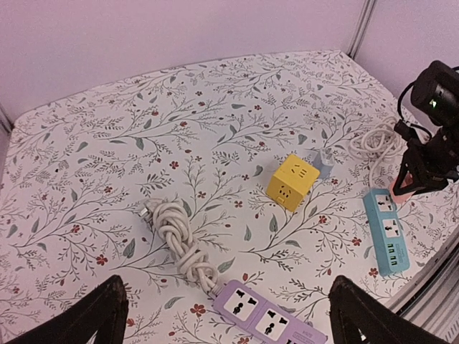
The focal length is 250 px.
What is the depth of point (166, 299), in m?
0.301
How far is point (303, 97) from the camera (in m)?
0.581
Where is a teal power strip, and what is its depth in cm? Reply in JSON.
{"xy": [386, 229], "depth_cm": 34.8}
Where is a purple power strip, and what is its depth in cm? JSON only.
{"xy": [257, 315], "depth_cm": 27.0}
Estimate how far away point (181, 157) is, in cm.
44.6
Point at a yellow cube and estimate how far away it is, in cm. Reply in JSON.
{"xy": [294, 178], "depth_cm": 36.2}
